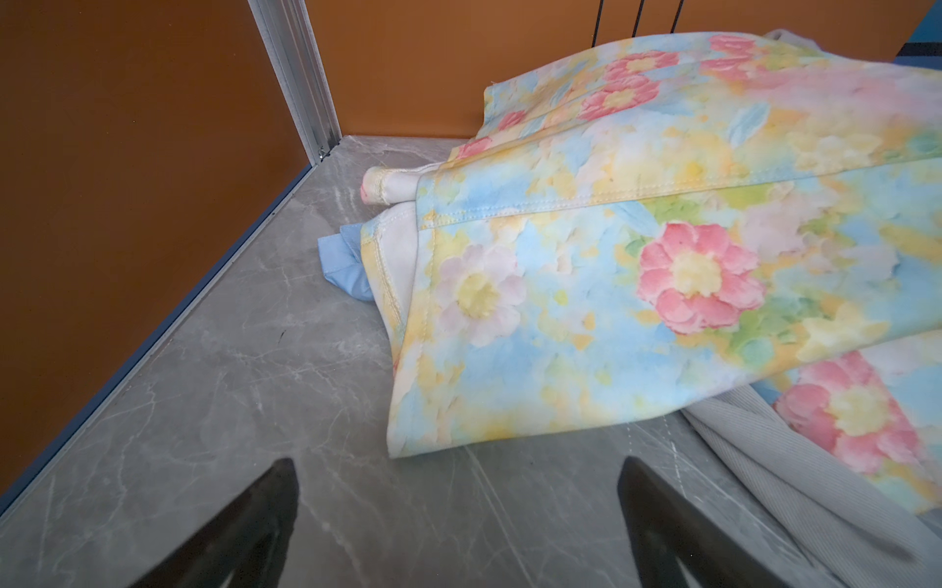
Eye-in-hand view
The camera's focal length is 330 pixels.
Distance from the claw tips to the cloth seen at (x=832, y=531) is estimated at 0.148 metres.
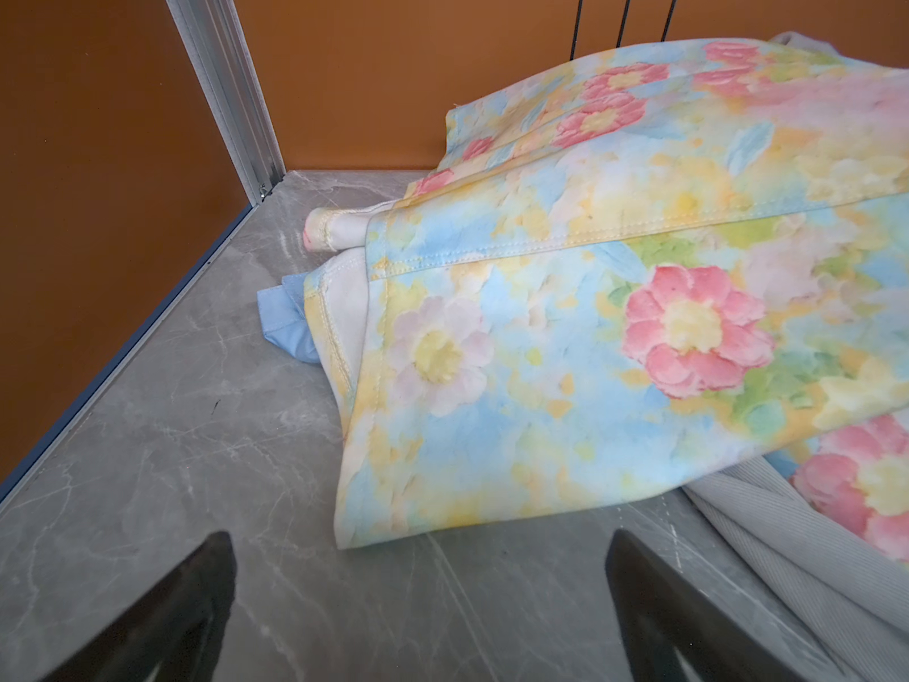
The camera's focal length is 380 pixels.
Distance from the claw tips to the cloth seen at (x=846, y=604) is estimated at 0.143 metres.
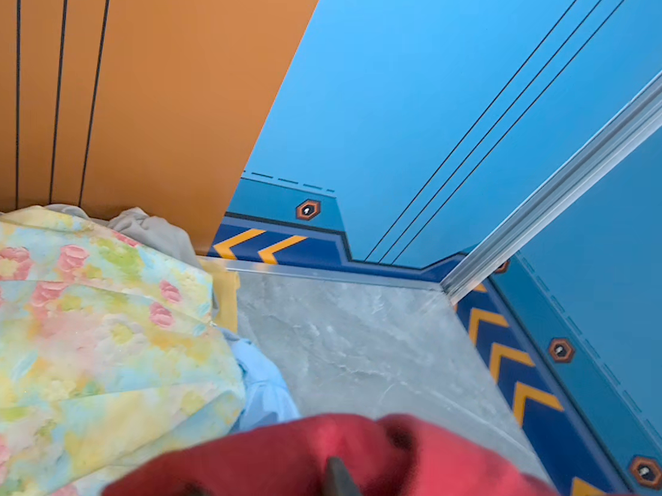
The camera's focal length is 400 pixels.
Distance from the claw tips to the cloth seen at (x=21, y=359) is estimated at 0.325 metres.
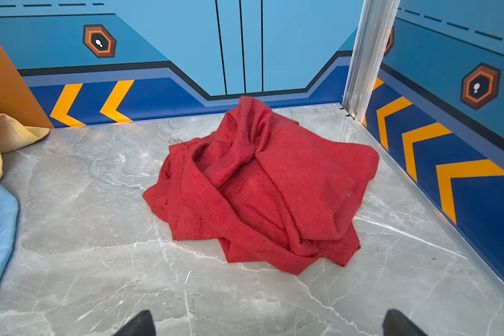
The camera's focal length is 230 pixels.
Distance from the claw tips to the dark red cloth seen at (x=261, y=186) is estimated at 0.142 metres.
